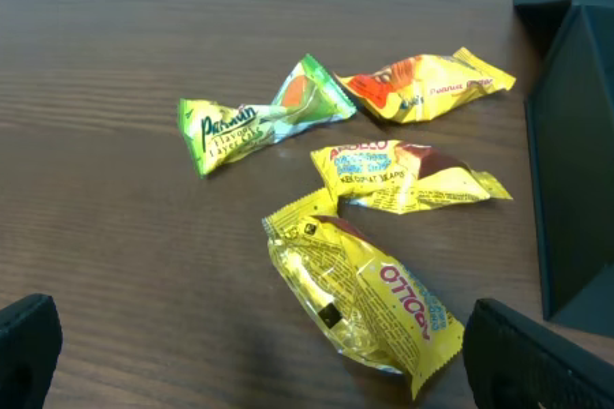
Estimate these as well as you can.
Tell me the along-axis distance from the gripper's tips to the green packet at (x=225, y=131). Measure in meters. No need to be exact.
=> about 0.20 meters
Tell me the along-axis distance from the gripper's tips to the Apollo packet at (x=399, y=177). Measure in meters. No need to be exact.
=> about 0.16 meters
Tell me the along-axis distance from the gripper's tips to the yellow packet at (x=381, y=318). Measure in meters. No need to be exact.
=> about 0.08 meters
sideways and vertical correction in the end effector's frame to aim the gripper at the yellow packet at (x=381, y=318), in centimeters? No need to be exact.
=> 6 centimeters to the right, 8 centimeters down
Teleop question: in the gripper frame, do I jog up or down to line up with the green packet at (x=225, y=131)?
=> down
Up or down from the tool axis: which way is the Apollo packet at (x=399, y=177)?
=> down
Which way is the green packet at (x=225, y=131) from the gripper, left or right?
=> left
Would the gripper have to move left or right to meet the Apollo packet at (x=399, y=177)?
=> right
